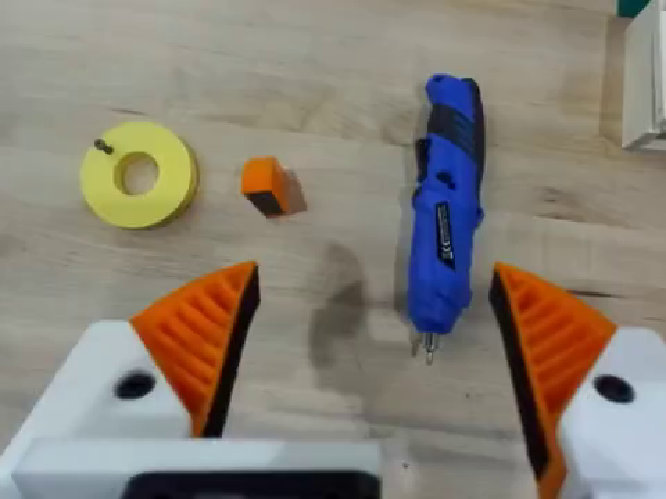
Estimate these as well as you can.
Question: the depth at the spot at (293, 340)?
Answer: 413 millimeters

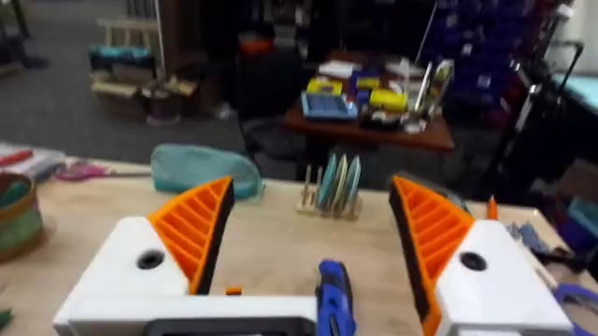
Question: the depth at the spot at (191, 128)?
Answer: 3258 millimeters

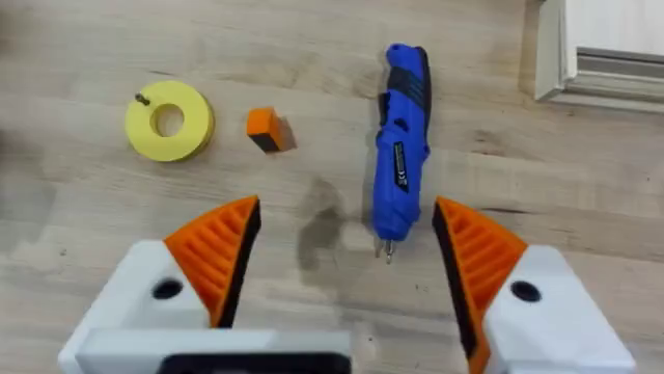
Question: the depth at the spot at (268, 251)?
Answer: 407 millimeters

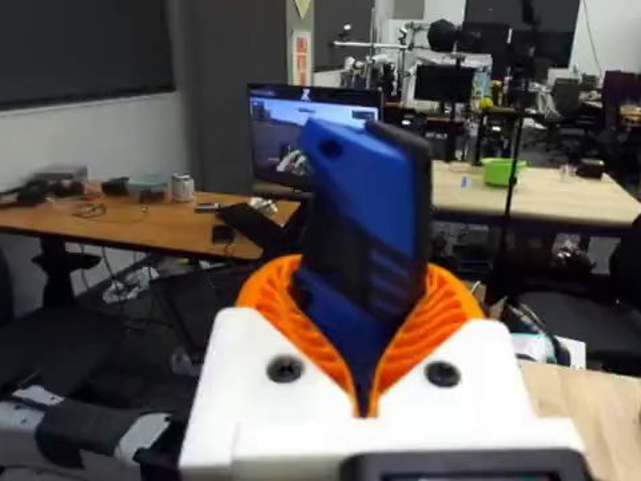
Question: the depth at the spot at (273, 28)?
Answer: 2950 millimeters

